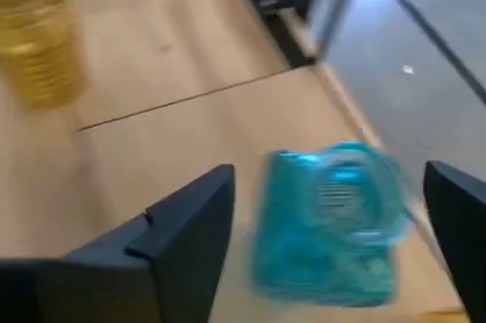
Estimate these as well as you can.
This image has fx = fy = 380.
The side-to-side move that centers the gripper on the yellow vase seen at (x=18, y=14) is 20.1 centimetres left.
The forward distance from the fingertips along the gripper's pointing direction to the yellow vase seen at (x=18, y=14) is 16.6 centimetres.
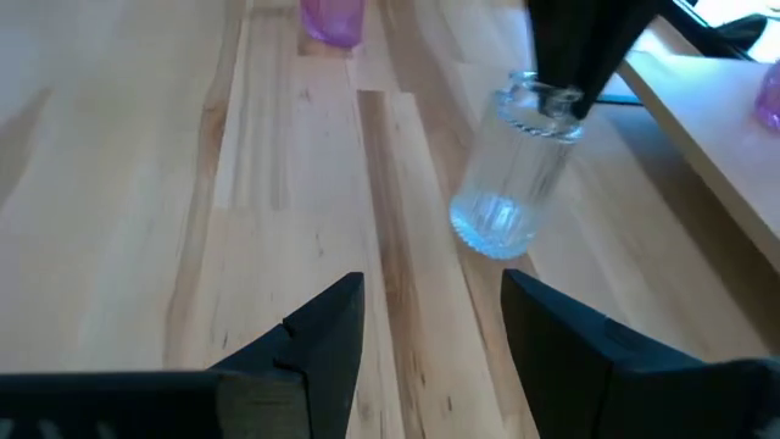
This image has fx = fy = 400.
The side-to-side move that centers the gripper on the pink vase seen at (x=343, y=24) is 5.5 centimetres left.
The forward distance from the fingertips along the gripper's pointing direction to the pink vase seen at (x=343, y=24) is 26.2 centimetres.
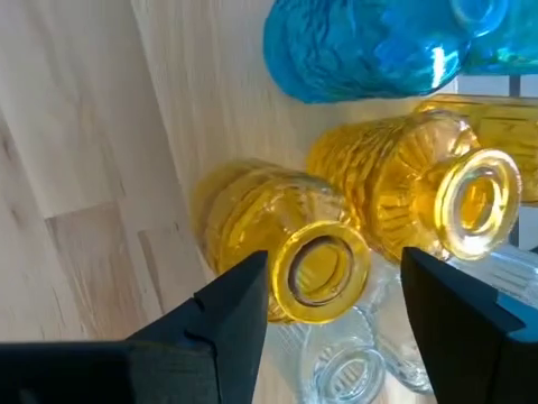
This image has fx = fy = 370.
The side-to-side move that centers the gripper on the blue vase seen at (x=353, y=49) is 0.9 centimetres right.
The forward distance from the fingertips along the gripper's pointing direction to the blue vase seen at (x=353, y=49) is 5.3 centimetres.
